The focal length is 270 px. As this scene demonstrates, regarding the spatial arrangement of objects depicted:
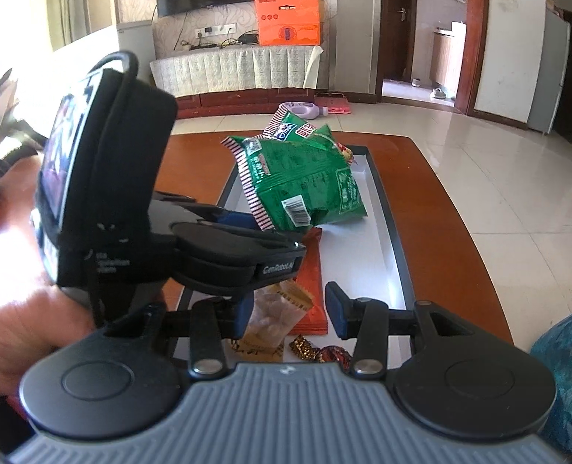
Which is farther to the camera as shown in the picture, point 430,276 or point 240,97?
point 240,97

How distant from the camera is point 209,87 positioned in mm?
1715

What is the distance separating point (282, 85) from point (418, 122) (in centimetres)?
103.0

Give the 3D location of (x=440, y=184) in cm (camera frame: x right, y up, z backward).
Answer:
(23.5, 7.1, -37.2)

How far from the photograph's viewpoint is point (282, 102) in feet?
5.873

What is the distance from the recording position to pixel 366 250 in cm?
26.8

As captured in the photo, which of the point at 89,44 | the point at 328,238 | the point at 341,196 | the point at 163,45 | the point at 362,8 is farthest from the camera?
the point at 163,45

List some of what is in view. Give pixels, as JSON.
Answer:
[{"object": "long red-orange packet", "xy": [312, 285]}]

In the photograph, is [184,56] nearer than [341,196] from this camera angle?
No

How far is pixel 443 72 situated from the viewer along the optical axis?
2406 mm

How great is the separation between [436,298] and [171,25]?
253.6 cm

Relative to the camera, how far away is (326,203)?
0.238 m

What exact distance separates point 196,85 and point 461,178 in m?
1.809

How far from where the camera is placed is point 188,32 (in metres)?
1.733

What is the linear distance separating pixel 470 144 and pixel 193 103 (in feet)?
6.666

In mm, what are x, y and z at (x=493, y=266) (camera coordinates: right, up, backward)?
(765, -132, -805)

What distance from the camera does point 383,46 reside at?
5.748 ft

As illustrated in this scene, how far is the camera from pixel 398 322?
0.087m
